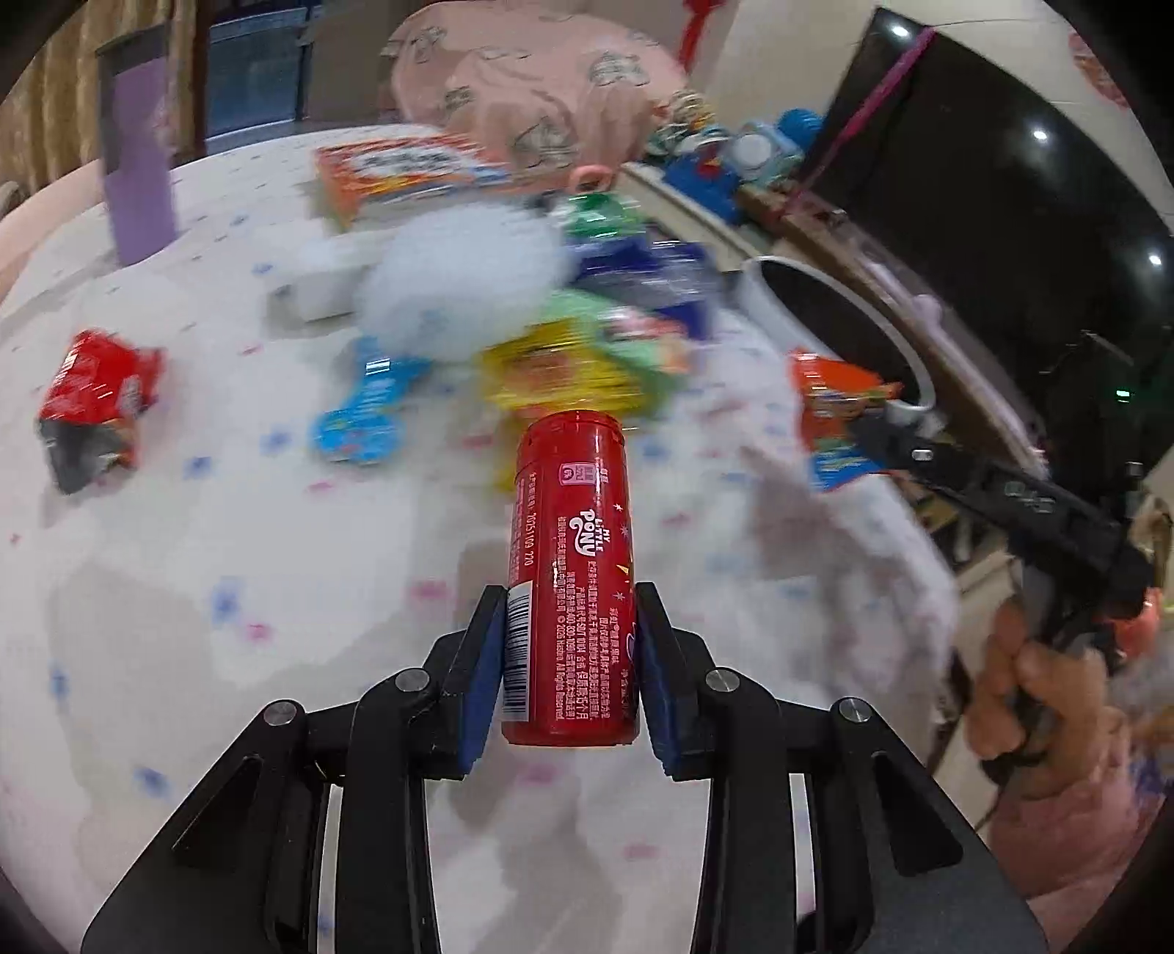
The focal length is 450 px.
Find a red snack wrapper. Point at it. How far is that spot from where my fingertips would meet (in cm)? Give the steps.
Where the fingertips would meet: at (563, 600), depth ~ 13.1 cm
Red snack wrapper: at (569, 680), depth ~ 9.3 cm
Forward = object depth - fingertip depth = 9.3 - 13.1 = -3.8 cm
Right of the fingertips ~ 0.1 cm
Down from the fingertips ~ 0.9 cm
Straight-line distance = sqrt(forward**2 + right**2 + down**2) = sqrt((-3.8)**2 + 0.1**2 + 0.9**2) = 3.9 cm
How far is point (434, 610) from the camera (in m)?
0.140
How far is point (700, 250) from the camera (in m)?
0.227
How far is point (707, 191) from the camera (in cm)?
103.3
